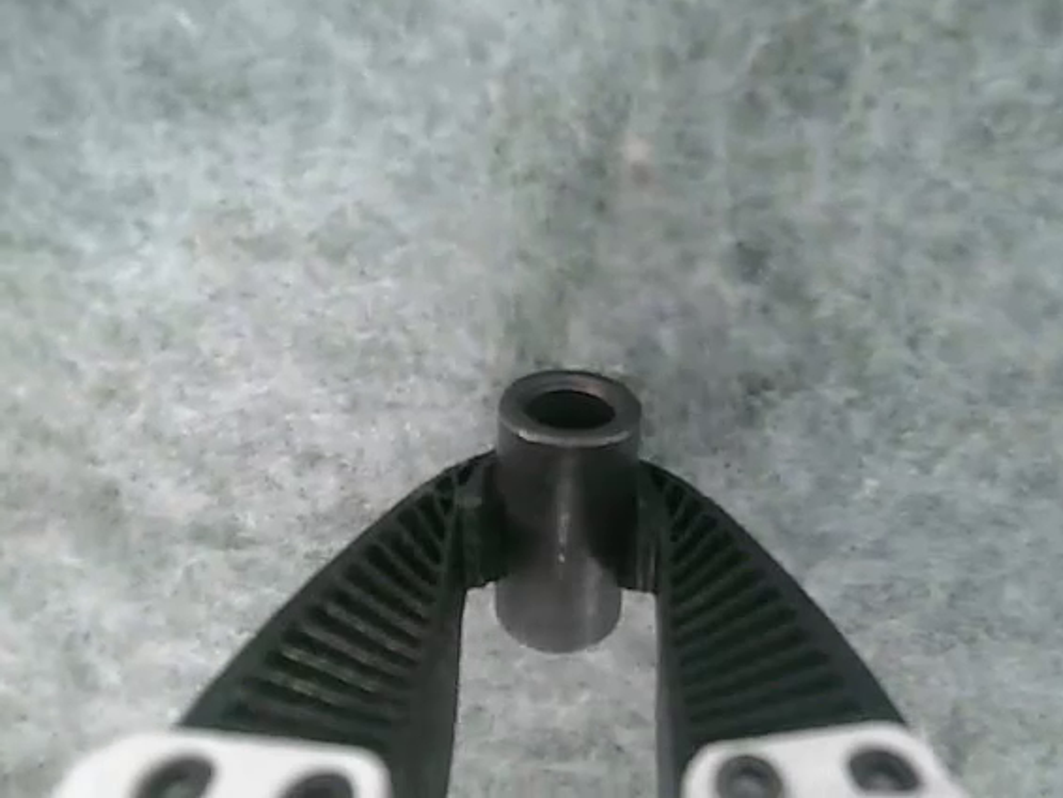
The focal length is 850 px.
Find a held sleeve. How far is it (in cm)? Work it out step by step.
Position in the image: (567, 544)
Endpoints: (564, 652), (568, 371)
Size in pixels = √((568 - 564)² + (652 - 371)²) = 281 px
Physical size ≈ 3.9 cm
Depth = focal length · physical size / size in pixels = 850 · 3.9 / 281 = 11.8 cm
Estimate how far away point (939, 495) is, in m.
0.137
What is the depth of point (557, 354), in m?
0.131
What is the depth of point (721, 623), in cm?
9.5
